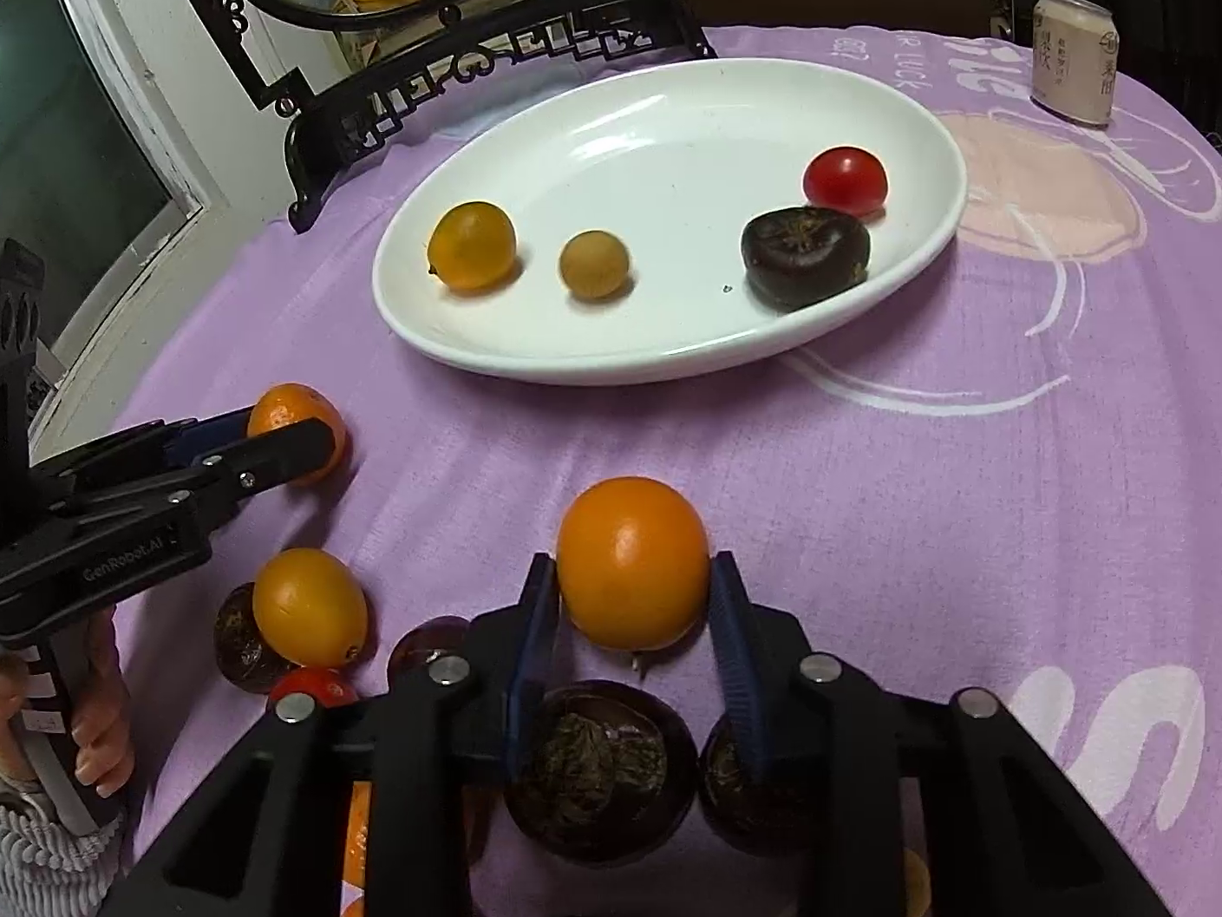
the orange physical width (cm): 3.3
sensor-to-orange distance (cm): 10.7
